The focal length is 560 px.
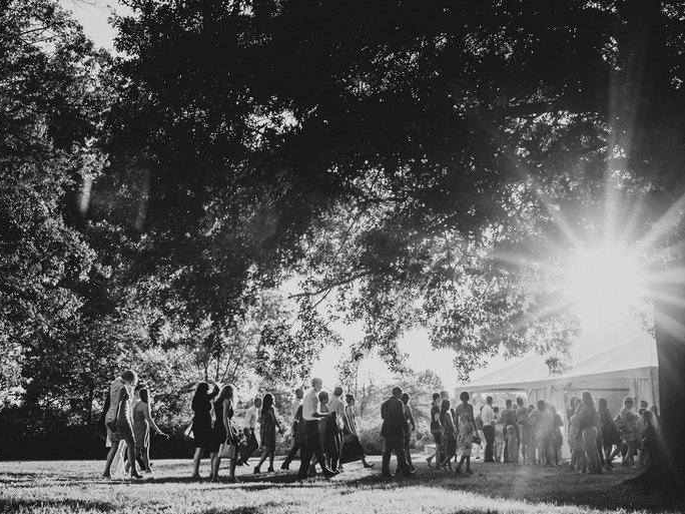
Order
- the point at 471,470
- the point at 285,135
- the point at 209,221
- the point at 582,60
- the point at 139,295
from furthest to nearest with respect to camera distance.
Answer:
1. the point at 471,470
2. the point at 139,295
3. the point at 209,221
4. the point at 285,135
5. the point at 582,60

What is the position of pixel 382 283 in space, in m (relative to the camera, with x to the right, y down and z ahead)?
(0.85, 0.56, 12.09)

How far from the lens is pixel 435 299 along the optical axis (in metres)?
13.1

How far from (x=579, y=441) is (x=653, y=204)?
9.10 metres

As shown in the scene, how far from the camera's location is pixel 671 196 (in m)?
5.65

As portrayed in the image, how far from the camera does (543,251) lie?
8.56m

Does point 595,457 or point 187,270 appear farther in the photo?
point 595,457

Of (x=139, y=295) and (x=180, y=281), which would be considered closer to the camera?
(x=180, y=281)

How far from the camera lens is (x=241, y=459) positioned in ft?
48.6

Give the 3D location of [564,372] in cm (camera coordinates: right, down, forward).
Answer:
(684, 355, 1722)

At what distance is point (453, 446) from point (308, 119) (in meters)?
8.92

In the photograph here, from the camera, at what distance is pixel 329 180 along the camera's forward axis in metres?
6.97

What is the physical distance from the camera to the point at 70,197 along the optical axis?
23.3m

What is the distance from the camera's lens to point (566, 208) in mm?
7131

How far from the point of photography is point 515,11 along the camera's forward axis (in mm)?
6230

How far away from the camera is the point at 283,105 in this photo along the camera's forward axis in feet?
23.3

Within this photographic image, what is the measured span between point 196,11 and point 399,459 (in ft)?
29.9

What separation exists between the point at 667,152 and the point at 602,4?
2.81 m

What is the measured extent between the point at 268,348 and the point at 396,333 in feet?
11.8

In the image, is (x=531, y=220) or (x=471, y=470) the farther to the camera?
(x=471, y=470)

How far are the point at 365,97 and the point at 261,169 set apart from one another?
1549 mm

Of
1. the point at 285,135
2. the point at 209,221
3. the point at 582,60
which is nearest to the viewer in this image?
the point at 582,60

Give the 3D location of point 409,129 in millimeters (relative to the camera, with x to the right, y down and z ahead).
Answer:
(730, -1394, 6156)
